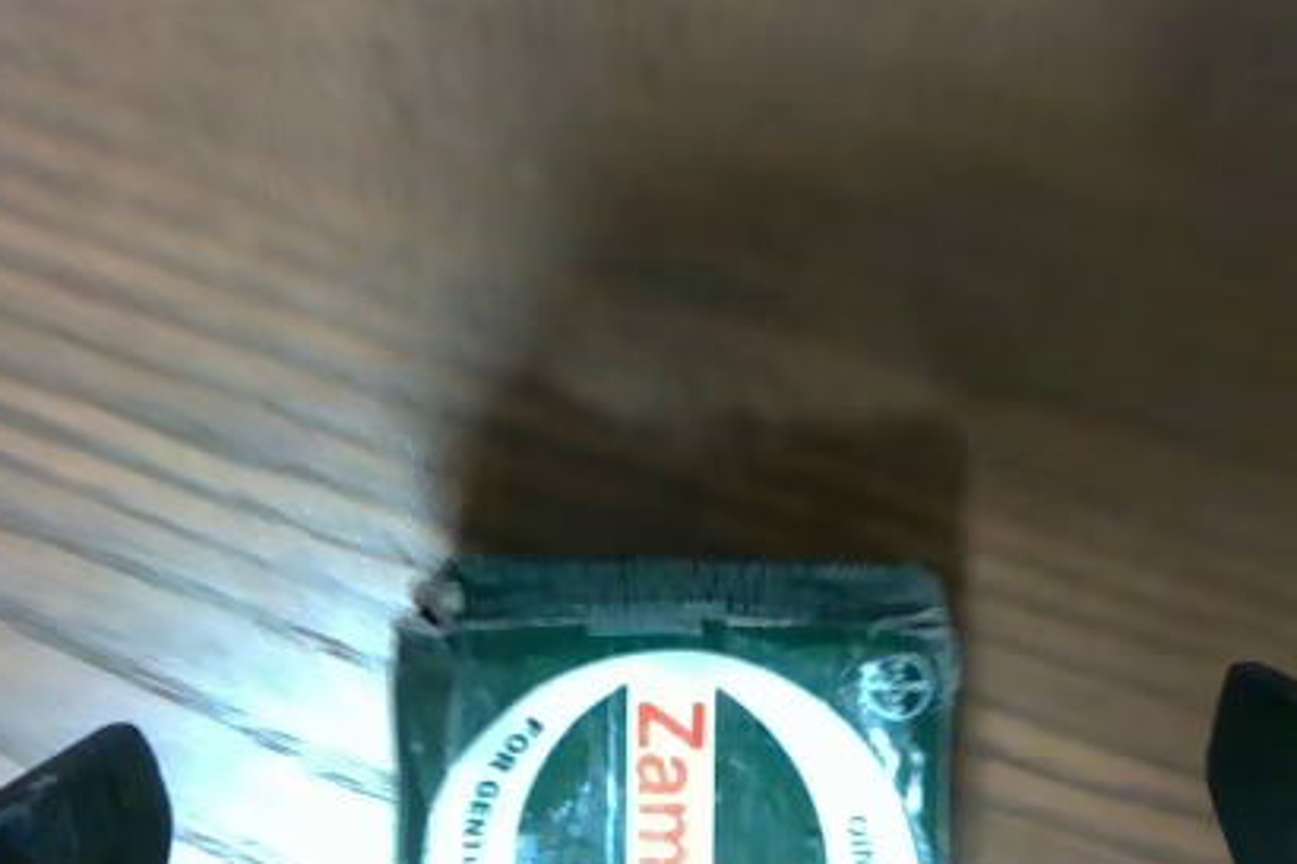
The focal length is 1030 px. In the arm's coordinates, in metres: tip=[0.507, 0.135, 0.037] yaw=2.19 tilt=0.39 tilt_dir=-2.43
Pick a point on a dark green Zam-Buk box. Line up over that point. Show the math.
Dark green Zam-Buk box: at (675, 716)
Going straight down, the gripper lands at: (660, 724)
Offset right in the image ≈ 0.002 m
Offset up in the image ≈ 0.001 m
Image right, in the arm's axes = (cos(yaw), sin(yaw)) = (cos(2.19), sin(2.19)) = (-0.580, 0.814)
Image up, in the arm's axes = (-sin(yaw), cos(yaw)) = (-0.814, -0.580)
Move = offset right * image right + offset up * image up = 0.002 * (-0.580, 0.814) + 0.001 * (-0.814, -0.580) = (-0.002, 0.001) m
Goal = tip + move = (0.507, 0.135) + (-0.002, 0.001) = (0.505, 0.136) m
Length of the move = sqrt((-0.002)^2 + 0.001^2) = 0.002 m
Lined up before moving (within 0.02 m)? 0.002 < 0.02, so yes
